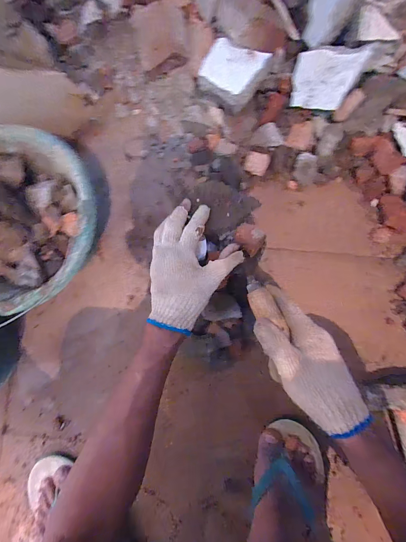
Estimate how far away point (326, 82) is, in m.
0.413
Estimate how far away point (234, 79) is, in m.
0.425
